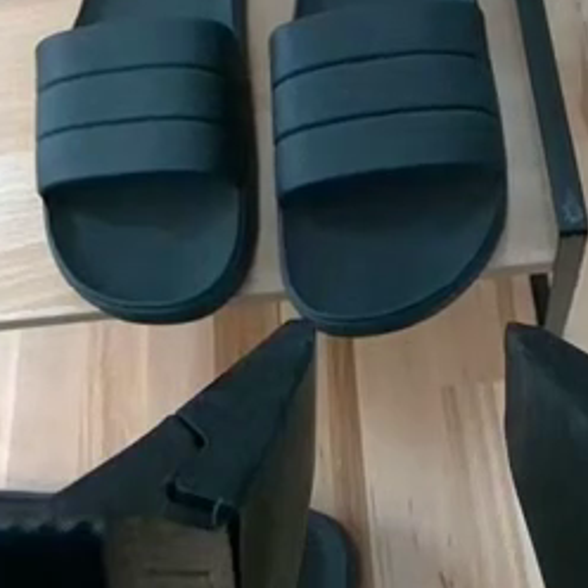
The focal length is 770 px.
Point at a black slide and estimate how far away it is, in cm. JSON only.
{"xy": [385, 100], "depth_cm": 29.5}
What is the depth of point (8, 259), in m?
0.365
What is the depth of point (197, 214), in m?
0.320
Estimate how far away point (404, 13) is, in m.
0.303
